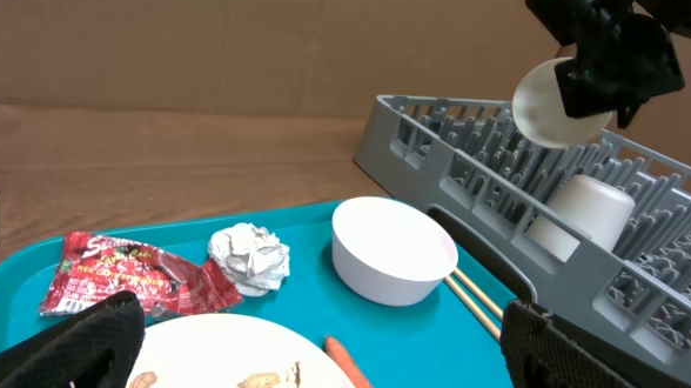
**Question:** If the image were flipped top to bottom before planning, on which side, left or right, would the red snack wrapper appear?
**Answer:** left

**Question:** From the camera's view, which side of the gripper, left or right, is opposite the side the red snack wrapper is on?
**Answer:** right

